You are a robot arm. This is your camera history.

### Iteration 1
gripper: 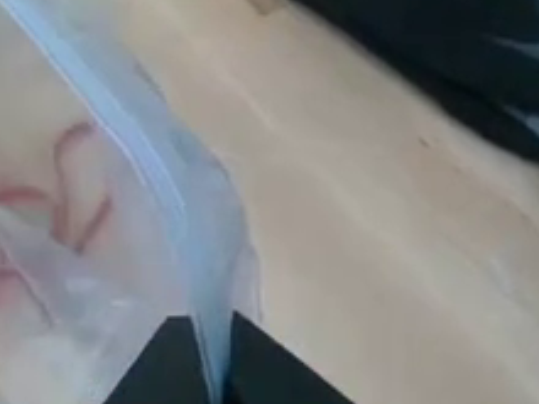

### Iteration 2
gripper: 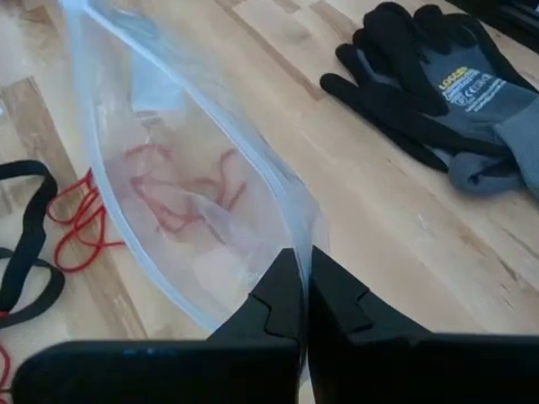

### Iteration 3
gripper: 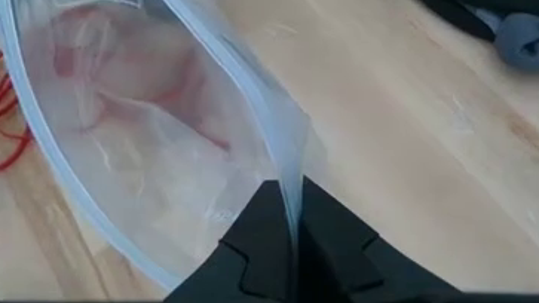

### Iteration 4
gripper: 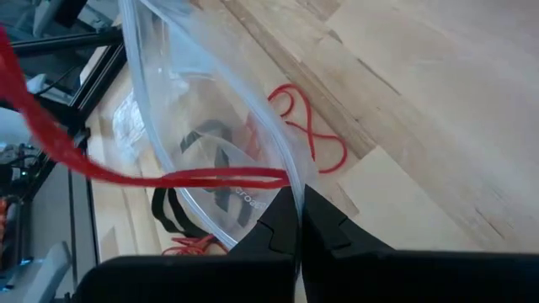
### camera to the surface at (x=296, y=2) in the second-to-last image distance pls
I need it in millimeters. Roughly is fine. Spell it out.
two hundred ninety millimetres

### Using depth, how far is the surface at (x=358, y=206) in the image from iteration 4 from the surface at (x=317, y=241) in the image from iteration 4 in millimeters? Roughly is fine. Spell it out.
one hundred fifty millimetres

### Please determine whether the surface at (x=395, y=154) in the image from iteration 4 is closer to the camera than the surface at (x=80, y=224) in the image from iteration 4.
yes

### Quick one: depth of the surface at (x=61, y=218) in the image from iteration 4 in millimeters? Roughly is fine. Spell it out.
five hundred forty-four millimetres

